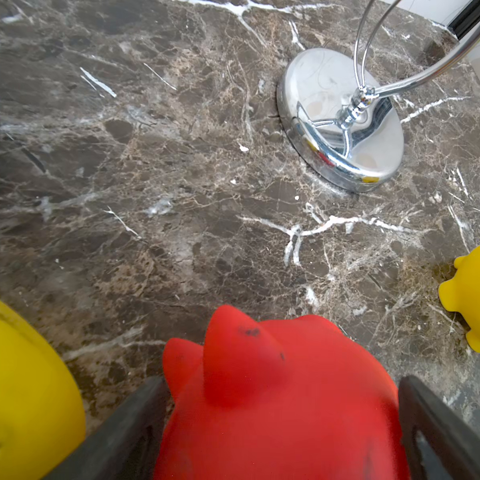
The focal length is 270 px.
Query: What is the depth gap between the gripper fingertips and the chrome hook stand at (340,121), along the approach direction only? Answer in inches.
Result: 8.1 in.
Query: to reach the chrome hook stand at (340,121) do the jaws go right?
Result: Yes.
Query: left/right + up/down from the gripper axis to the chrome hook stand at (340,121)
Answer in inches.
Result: Right by 2.2 in and up by 2.7 in.
